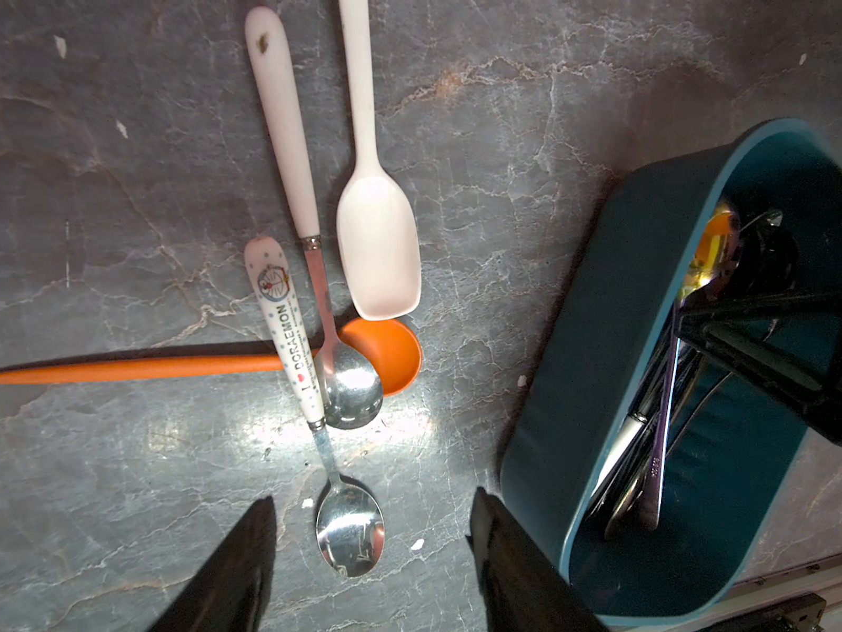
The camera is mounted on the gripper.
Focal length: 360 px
(1) Left or right in the image: which way should the white handle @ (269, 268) be moved to line up with the gripper?
a. left
b. right
Solution: b
(2) In the wrist camera's frame, what's the left/right, up/down and forward/back translation from the spoon @ (377, 233) to the white handle @ (269, 268)?
a. 4.2cm to the left / 1.8cm down / 2.5cm back
b. 4.2cm to the right / 1.8cm down / 2.5cm back
Solution: a
